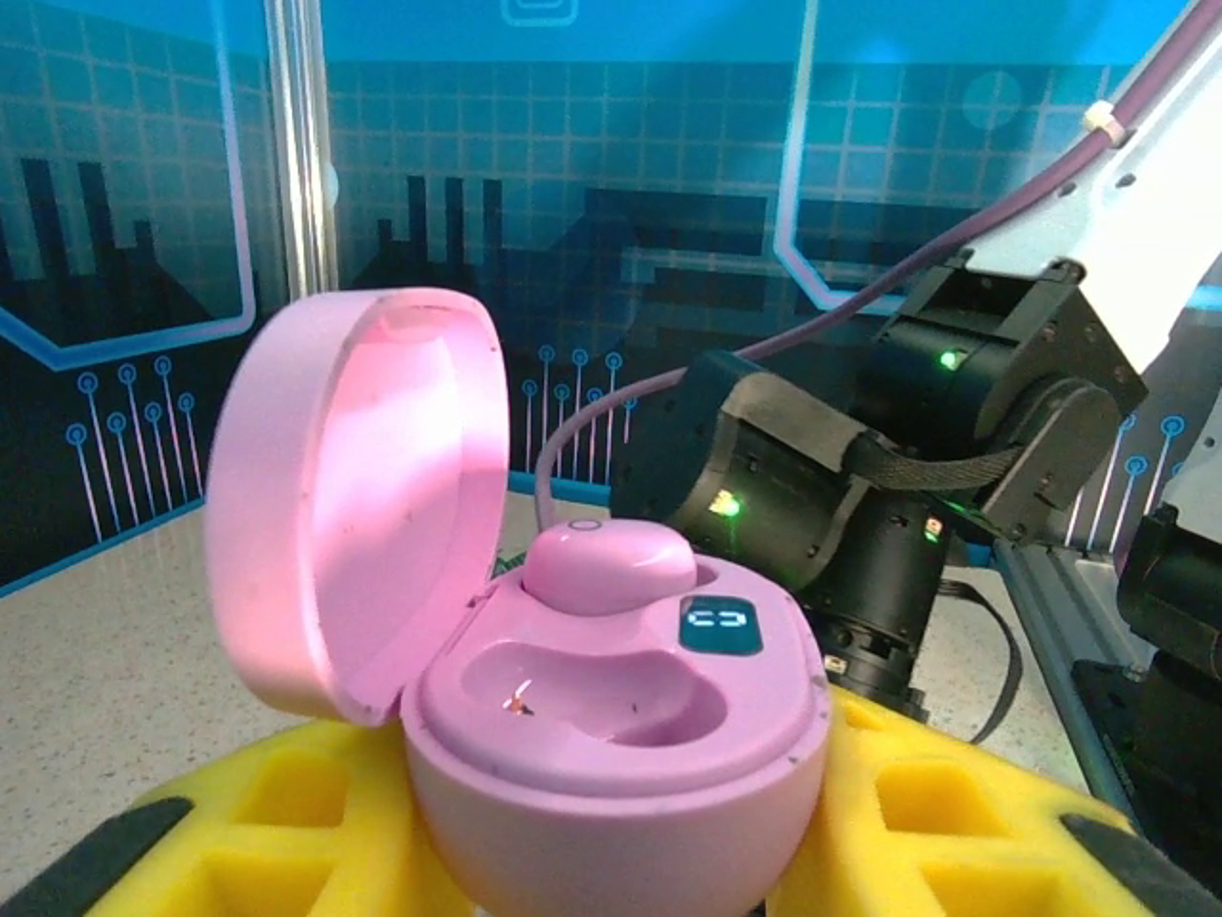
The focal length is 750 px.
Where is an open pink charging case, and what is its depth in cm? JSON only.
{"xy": [611, 719], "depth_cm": 7.0}
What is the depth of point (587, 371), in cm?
77.4
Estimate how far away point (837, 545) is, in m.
0.241
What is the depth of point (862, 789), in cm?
6.3
